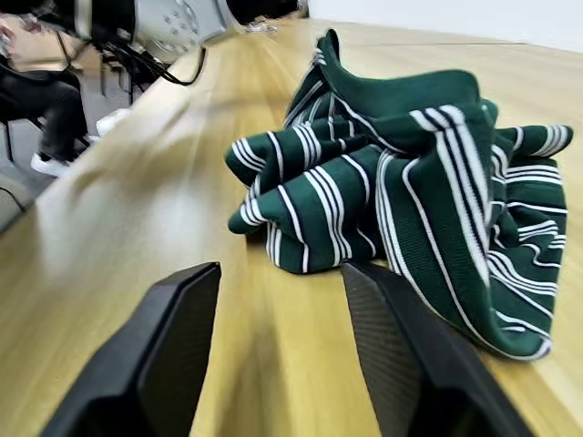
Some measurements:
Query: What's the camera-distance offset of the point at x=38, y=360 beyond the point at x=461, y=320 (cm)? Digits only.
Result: 2.1
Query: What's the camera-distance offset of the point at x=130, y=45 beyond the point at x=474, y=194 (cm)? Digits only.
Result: 19.9
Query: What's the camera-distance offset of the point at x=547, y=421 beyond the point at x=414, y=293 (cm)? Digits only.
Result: 2.6
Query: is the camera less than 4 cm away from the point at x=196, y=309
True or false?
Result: false
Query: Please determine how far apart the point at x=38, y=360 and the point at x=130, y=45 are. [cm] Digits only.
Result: 31.2
